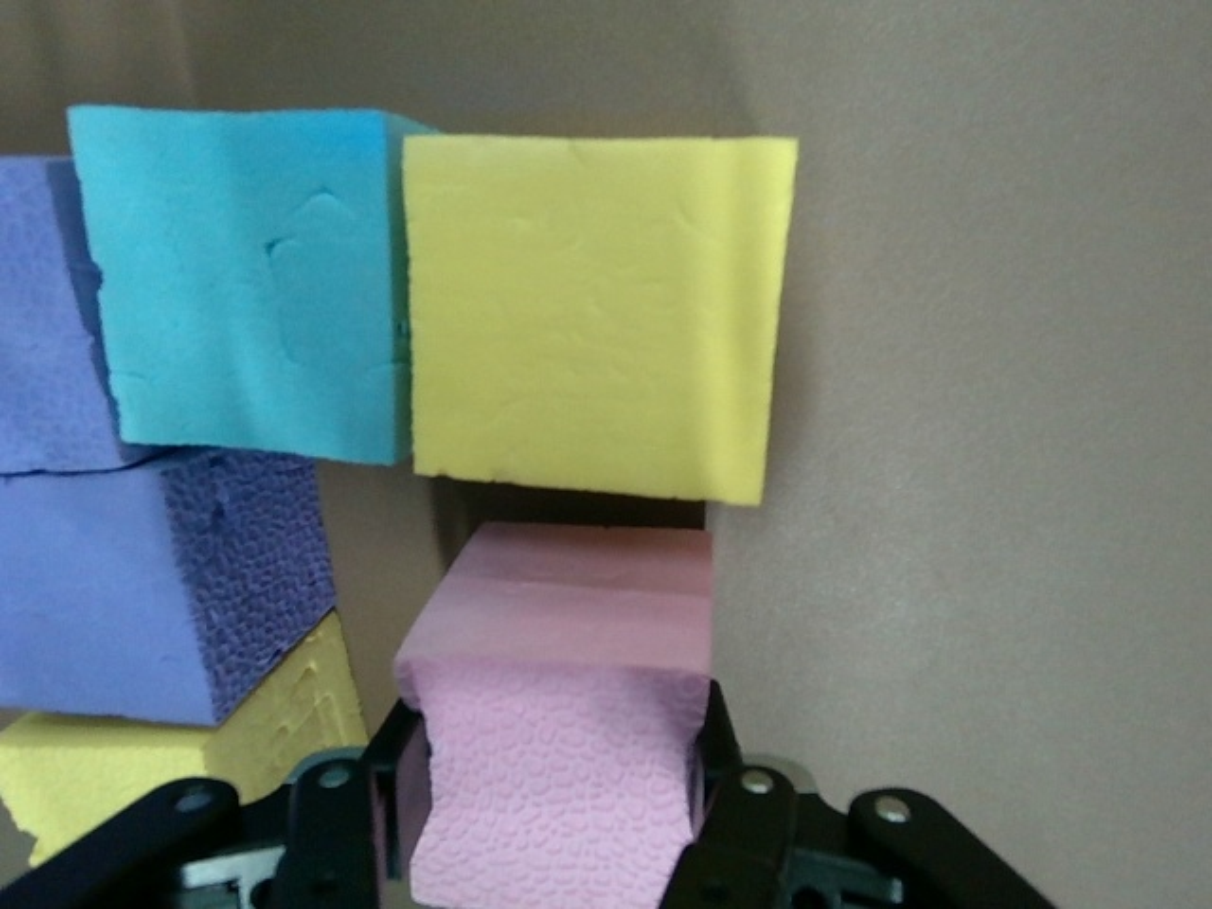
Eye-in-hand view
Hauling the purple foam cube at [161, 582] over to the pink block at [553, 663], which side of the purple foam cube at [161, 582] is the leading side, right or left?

Right.

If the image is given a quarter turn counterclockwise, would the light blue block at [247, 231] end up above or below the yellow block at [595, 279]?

Below.

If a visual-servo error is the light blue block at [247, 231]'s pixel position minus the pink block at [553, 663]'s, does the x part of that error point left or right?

Left.

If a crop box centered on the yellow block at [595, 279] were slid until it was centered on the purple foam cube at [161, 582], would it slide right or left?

Left.

